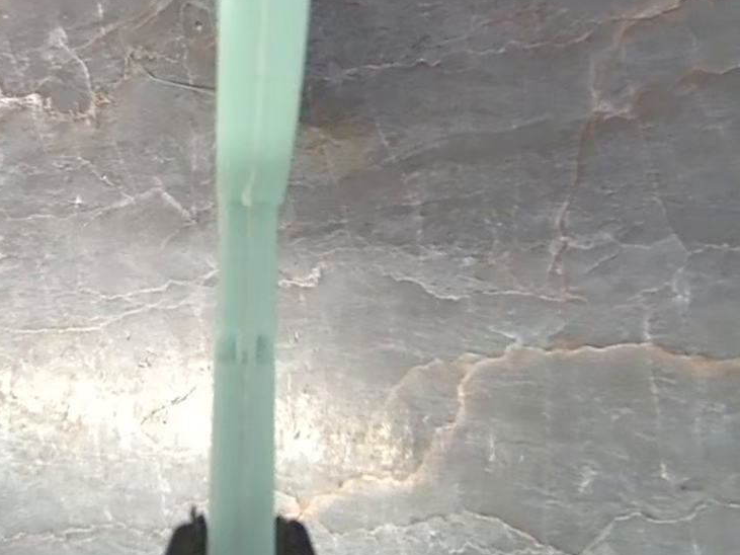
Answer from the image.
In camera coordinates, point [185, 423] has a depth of 8.2 inches.
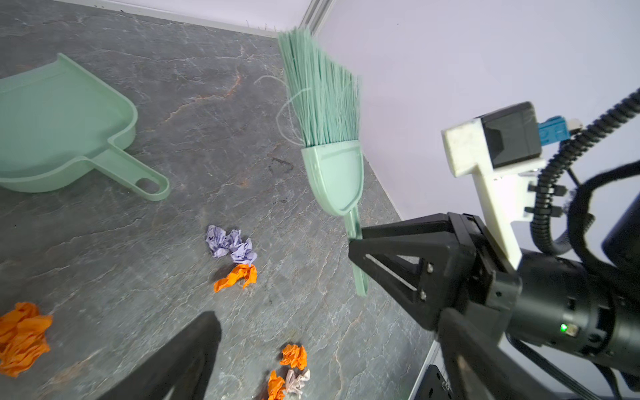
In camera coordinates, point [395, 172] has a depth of 22.5 inches.
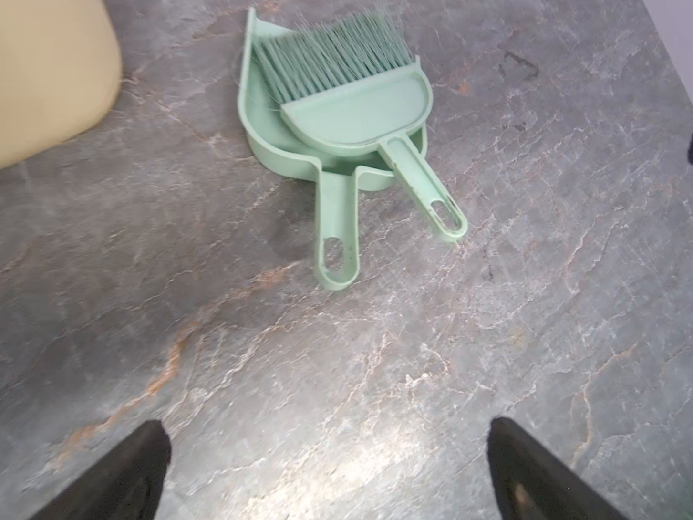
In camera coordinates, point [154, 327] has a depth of 7.7 inches.
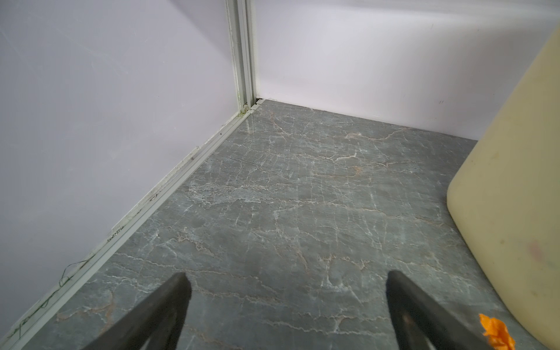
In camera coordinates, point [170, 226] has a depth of 8.7 inches.
